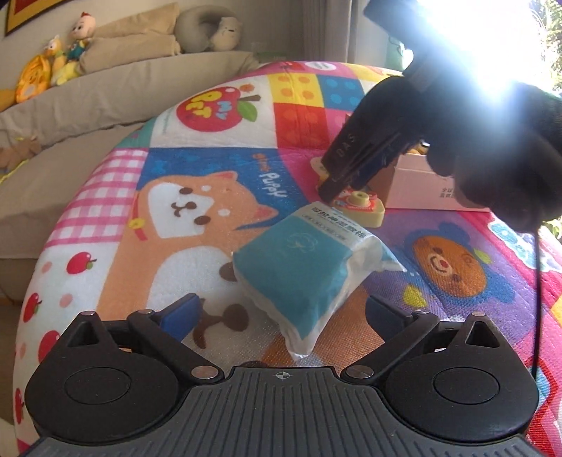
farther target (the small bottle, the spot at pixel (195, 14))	not visible
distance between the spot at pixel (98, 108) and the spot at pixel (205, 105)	0.859m
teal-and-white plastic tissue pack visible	yes
